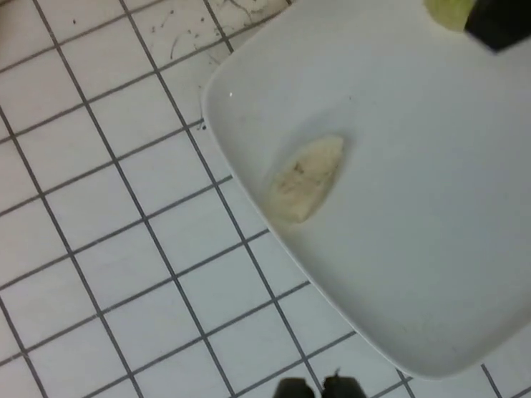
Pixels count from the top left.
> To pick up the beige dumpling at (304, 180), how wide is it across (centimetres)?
3 cm
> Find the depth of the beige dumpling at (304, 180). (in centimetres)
37 cm
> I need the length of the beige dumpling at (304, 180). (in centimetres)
6 cm
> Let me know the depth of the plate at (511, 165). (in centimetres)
41 cm
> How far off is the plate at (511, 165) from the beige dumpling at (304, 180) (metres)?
0.14 m
